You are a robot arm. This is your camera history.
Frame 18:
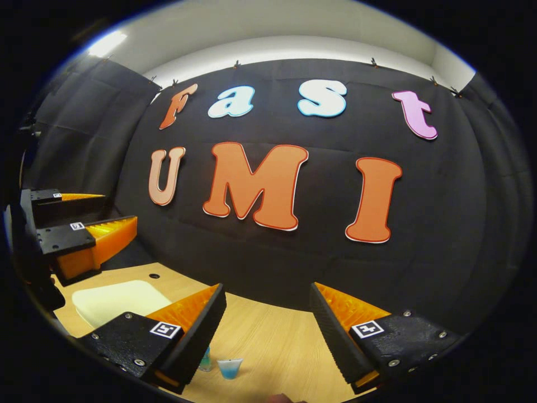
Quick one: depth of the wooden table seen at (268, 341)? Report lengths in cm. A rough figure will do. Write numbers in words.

Thirty-eight centimetres.

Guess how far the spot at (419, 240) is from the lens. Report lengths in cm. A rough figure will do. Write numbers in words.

Forty-three centimetres.

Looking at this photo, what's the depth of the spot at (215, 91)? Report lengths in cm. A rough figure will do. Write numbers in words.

Seventy-five centimetres.

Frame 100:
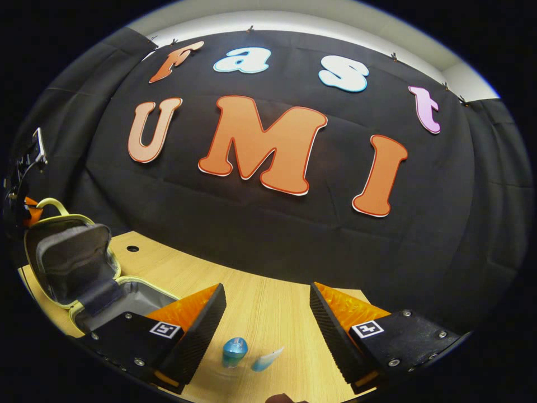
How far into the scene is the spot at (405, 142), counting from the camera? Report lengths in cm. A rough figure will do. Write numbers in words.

Forty-six centimetres.

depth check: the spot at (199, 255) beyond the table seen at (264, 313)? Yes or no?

Yes.

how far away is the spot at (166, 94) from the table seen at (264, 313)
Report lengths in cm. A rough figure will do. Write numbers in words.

Ninety-six centimetres.

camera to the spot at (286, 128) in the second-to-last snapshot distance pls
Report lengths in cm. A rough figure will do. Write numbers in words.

Fifty-eight centimetres.

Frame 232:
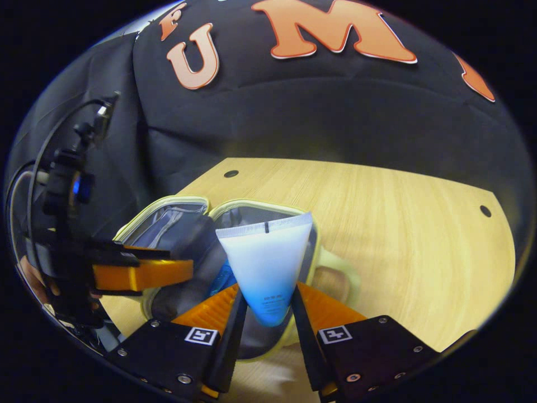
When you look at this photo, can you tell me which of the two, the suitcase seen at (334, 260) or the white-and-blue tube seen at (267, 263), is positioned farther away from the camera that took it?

The suitcase.

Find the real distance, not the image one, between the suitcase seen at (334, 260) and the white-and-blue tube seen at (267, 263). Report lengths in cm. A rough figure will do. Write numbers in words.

Eighteen centimetres.

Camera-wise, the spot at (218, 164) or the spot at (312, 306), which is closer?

The spot at (312, 306).

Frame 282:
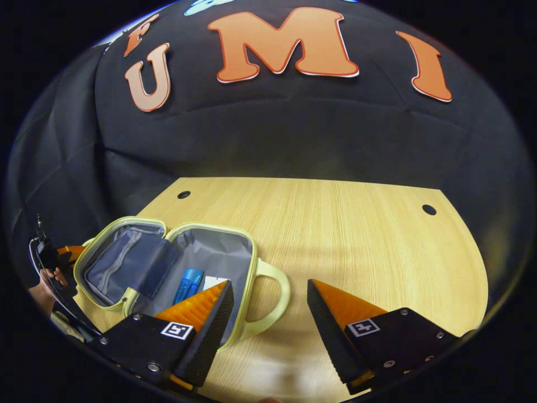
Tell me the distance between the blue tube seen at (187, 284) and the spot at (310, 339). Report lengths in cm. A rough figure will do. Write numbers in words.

Twenty-four centimetres.

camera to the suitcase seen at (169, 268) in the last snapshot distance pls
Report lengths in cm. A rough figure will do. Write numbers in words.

Thirty-one centimetres.

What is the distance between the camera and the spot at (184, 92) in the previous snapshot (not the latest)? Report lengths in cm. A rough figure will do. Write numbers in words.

Fifty centimetres.

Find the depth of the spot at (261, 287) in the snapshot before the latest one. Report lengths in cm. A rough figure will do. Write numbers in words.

Ten centimetres.

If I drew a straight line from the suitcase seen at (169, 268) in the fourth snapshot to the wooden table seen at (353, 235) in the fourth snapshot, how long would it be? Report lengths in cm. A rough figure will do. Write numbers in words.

Forty-one centimetres.

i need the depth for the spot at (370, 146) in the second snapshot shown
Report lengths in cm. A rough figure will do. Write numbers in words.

Forty-eight centimetres.

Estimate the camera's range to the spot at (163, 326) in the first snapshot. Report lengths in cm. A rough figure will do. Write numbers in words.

Six centimetres.

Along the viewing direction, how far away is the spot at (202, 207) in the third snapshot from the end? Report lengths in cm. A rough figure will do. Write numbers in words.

Fifty-seven centimetres.

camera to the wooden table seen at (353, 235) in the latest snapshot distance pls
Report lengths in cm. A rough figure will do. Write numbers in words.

Thirty-eight centimetres.

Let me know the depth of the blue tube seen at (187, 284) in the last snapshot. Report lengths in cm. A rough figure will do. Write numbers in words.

Twenty-eight centimetres.

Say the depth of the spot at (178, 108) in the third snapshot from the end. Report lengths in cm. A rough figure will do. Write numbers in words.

Fifty-two centimetres.

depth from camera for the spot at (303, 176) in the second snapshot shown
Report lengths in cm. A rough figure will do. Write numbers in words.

Fifty-one centimetres.

